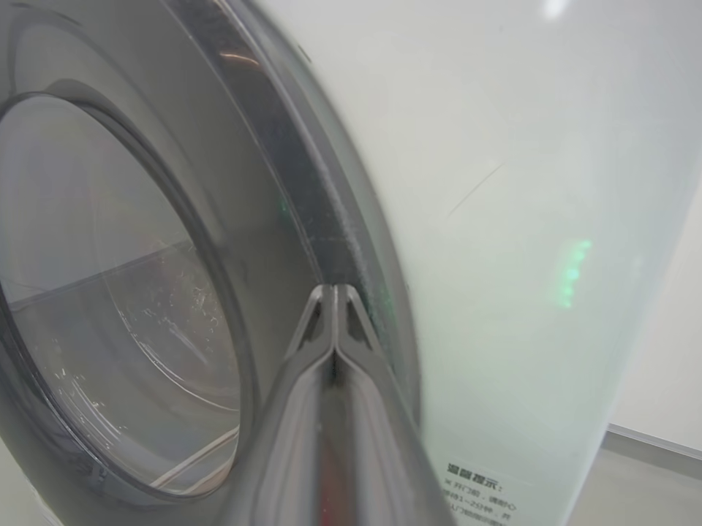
**Question:** How much extra depth does point x=634, y=384 have over point x=539, y=464 in mm? Just the number.
**Answer:** 558

**Question:** How far away from the viewer does point x=482, y=328 sit in mm? Just the number.
**Answer:** 122

**Question:** Depth of point x=520, y=463 from the viewer in mm? Just the number.
**Answer:** 128

**Question:** Tell me the distance from the camera to point x=577, y=187. Use mm. Just the number.
**Answer:** 112

